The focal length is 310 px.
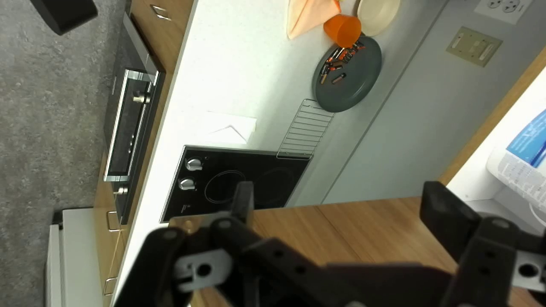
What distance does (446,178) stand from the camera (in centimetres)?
52.2

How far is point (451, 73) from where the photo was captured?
2.699 feet

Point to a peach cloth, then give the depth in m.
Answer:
[309, 14], 0.727 m

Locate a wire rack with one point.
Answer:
(304, 128)

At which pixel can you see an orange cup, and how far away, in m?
(343, 30), 0.757 m

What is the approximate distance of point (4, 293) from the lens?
165.4 cm

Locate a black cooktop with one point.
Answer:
(252, 177)

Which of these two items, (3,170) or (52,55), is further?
(3,170)

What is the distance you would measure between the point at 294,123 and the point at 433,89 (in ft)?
1.299

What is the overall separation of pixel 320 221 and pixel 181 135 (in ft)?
1.705

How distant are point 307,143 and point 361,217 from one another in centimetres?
64.7

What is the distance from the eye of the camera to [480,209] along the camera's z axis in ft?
2.043

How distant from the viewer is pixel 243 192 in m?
0.143

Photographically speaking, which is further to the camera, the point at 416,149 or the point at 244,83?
the point at 416,149

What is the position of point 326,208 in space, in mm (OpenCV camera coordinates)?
(65, 68, 390)

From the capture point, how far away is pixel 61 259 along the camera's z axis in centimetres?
131.5

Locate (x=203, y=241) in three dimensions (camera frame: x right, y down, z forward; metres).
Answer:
(-0.026, 0.032, 0.114)

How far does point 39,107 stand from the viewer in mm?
1215

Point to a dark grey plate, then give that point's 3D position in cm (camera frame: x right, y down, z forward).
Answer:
(363, 87), at (27.4, -20.6, 96.4)

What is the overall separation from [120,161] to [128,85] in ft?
0.930

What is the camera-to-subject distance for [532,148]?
46.6 cm

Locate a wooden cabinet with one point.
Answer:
(354, 228)

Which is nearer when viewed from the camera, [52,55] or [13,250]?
[52,55]
